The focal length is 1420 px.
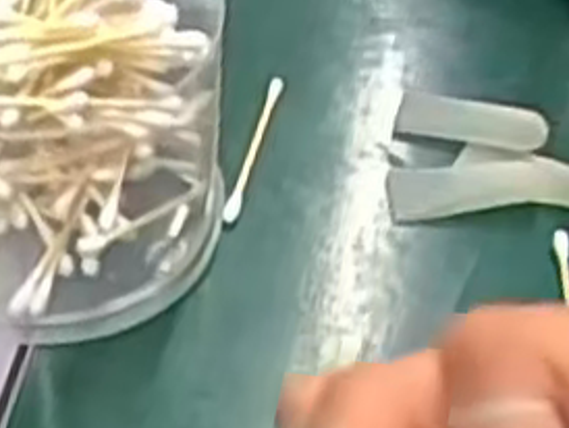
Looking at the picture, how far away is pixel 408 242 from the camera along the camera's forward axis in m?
0.47

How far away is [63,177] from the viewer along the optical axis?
435mm

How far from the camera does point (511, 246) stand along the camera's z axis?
0.47 m

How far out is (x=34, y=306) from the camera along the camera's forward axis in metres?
0.43

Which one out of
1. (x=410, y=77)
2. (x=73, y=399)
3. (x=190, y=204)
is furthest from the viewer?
(x=410, y=77)

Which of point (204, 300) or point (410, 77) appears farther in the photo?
point (410, 77)

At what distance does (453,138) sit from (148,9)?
0.394 feet

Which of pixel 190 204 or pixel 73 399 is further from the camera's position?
pixel 190 204

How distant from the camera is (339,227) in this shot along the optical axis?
47.0cm

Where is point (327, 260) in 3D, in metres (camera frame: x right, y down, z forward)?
(0.014, 0.015, 0.461)

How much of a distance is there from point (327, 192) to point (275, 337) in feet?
0.22

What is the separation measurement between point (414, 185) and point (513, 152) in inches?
1.54

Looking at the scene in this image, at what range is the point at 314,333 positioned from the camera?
1.446ft

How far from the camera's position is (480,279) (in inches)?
18.09

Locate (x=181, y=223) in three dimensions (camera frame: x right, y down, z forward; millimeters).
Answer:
(-33, 3, 462)

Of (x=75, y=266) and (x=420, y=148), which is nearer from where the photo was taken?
(x=75, y=266)

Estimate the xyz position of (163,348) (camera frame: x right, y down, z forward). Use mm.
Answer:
(-37, 41, 430)

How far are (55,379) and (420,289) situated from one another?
120mm

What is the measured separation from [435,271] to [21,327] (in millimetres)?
132

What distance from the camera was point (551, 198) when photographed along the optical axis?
47.9cm

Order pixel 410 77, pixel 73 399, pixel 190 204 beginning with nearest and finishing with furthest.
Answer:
pixel 73 399
pixel 190 204
pixel 410 77

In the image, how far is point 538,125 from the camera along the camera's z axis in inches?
19.65

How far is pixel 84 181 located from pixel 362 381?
20.2 cm
